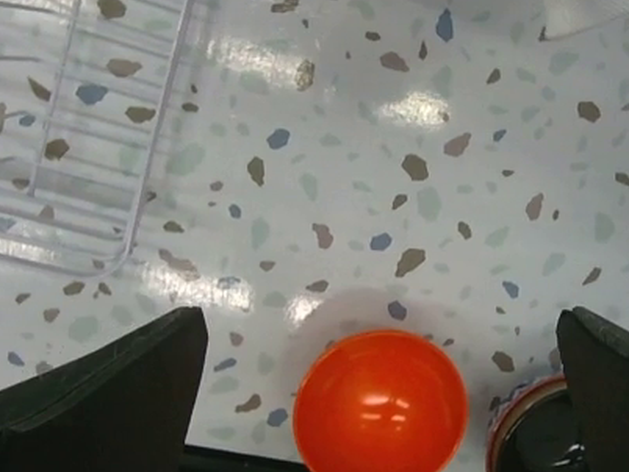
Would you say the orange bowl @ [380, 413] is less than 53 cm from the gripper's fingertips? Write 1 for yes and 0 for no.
1
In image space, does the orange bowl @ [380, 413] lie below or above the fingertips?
below
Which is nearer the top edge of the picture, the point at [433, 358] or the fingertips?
the fingertips
